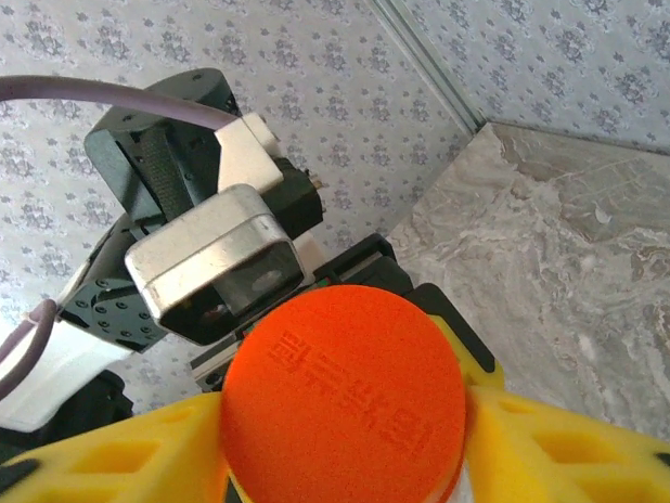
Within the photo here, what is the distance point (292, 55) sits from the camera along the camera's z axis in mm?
715

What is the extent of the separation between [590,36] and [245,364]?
1.841 feet

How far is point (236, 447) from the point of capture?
0.267ft

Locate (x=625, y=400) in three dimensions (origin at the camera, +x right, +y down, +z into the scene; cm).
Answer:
(28.5, 14.6, 40.7)

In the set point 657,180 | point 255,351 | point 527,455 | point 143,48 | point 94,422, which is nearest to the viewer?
point 527,455

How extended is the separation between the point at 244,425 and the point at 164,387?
2.924ft

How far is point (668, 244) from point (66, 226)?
2.770 ft

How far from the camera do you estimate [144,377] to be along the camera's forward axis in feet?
2.78

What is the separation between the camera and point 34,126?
2.069 ft

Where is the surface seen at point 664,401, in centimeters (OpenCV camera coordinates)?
(30.6, 14.0, 38.5)

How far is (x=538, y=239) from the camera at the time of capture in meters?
0.58

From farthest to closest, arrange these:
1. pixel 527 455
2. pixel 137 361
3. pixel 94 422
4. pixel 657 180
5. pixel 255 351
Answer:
pixel 137 361 > pixel 657 180 > pixel 94 422 > pixel 255 351 > pixel 527 455

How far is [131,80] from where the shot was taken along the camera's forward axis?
2.137ft

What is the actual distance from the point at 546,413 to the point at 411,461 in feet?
0.09

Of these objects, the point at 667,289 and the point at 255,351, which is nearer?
the point at 255,351

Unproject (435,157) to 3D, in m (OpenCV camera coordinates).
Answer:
(0.210, -0.197, 0.884)

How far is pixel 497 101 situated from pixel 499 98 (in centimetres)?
1.4

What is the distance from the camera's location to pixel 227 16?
0.66m

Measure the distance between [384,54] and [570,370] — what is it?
601mm

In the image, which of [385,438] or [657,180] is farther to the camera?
[657,180]

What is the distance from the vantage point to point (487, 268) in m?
0.62

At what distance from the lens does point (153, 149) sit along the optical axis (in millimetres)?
181

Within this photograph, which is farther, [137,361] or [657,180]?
[137,361]
